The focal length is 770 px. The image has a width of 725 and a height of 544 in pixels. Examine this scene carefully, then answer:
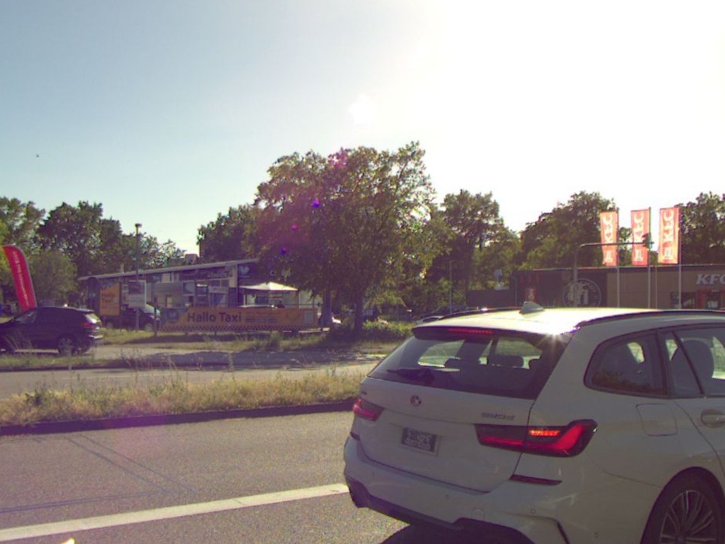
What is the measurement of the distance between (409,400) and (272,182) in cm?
2779

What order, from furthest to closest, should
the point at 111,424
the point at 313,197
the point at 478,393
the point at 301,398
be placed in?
the point at 313,197 > the point at 301,398 > the point at 111,424 > the point at 478,393

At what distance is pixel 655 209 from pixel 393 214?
32.1 m

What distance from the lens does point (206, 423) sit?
8784mm

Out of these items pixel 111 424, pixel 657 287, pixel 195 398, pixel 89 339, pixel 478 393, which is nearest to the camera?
pixel 478 393

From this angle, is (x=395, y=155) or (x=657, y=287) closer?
(x=395, y=155)

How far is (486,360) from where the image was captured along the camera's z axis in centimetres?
408

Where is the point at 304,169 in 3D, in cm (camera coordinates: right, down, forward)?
(-259, -431, 3336)

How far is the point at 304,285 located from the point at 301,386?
24.1 metres

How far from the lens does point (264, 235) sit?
107 feet

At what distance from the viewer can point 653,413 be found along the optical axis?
4060 millimetres

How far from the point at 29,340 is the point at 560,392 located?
19317mm

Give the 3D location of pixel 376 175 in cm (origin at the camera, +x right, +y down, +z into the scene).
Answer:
(49, -392, 3281)

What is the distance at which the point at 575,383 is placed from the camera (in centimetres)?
391

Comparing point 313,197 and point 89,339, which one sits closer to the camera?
point 89,339

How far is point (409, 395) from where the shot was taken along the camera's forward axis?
13.6ft

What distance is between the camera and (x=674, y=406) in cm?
420

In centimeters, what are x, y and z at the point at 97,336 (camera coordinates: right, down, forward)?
(-895, 207, 2482)

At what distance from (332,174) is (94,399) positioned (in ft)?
82.1

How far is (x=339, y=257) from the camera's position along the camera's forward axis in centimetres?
3260

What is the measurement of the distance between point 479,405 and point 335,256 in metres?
27.2

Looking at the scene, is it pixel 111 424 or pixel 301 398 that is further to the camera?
pixel 301 398

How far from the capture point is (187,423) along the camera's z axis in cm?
864
